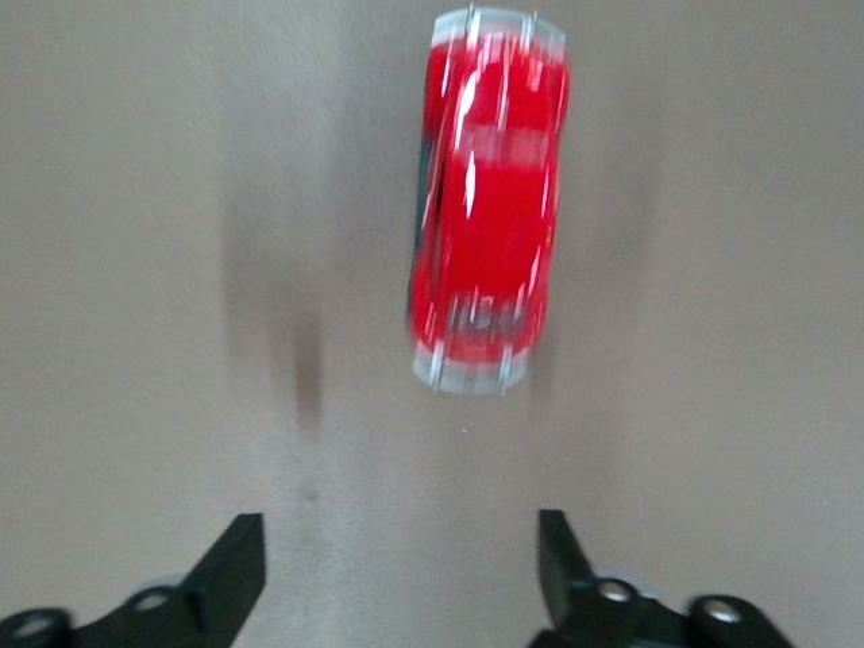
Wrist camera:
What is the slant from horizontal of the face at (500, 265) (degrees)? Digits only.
6

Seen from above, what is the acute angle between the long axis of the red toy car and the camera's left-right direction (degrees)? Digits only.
83

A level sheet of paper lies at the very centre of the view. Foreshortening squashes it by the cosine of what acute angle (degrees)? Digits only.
10

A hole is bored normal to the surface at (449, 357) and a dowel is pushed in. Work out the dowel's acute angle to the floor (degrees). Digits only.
60

